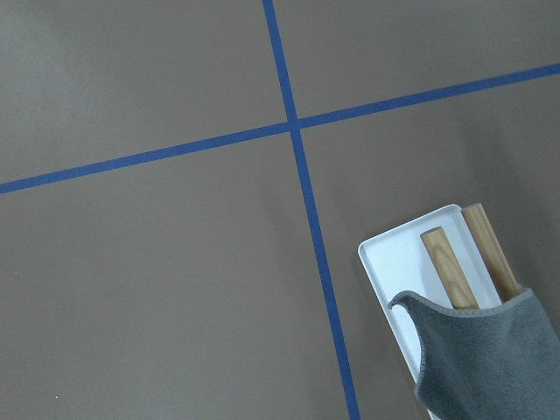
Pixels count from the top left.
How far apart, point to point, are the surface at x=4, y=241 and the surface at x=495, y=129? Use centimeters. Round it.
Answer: around 50 cm
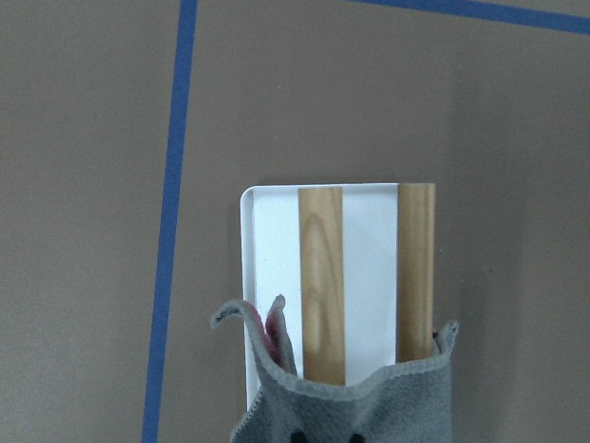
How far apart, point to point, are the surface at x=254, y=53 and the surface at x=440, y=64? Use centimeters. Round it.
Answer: around 11 cm
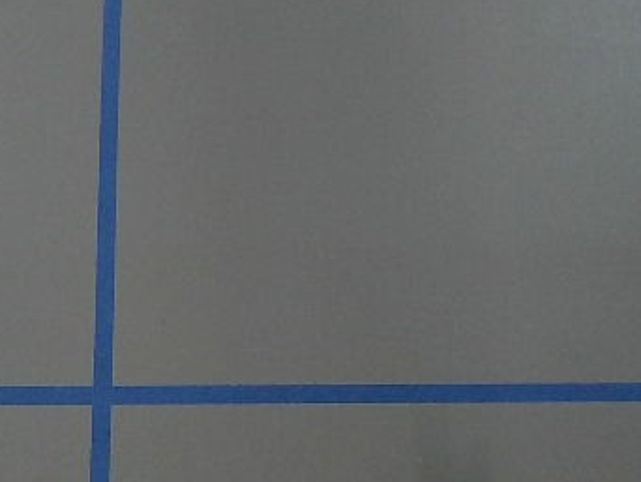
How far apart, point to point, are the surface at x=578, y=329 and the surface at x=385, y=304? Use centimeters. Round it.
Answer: around 10 cm
